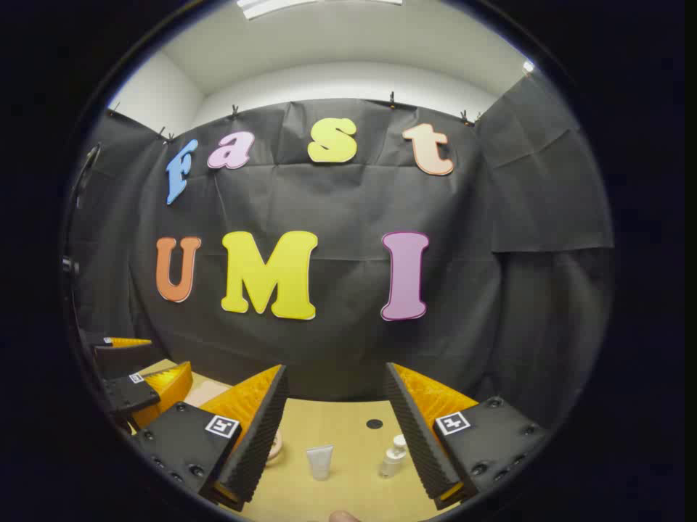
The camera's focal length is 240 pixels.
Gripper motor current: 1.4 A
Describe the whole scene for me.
A fisheye view shows a gripper with black and orange jaws over a light wooden table holding a few small items, including a white tube and a white bottle. Behind the table hangs a dark cloth with colourful letters spelling "Fast UMI". Another black and orange device is partly visible on the left.
The small pump bottle at (395, 457) — depth (cm)? No need to be exact. Reply in plain English.
Maybe 42 cm.
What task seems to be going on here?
Handling small items on a table
Depth reading at the small white tube at (319, 462) (cm)? No need to be exact. Reply in plain English.
Roughly 33 cm from the viewpoint.
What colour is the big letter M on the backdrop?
The letter M is yellow.
Please tell me the depth of the surface at (428, 292) as seen from the camera. Answer in cm. No need to be exact. Reply in plain English.
Depth: 78 cm.
Report the depth value at the surface at (157, 336). Answer in cm. No need to be exact. Reply in plain English.
Approximately 79 cm.
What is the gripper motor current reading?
1.4 A
